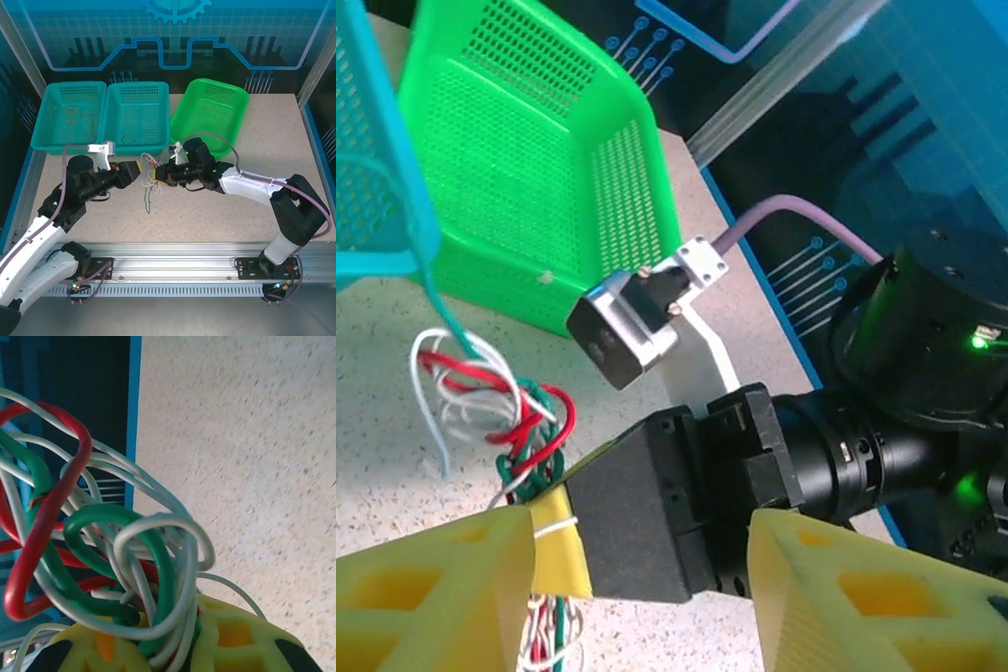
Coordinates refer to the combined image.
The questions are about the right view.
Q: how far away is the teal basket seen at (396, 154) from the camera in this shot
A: Roughly 303 millimeters.
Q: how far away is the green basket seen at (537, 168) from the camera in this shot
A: Roughly 570 millimeters.
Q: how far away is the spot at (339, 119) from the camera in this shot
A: Roughly 331 millimeters.
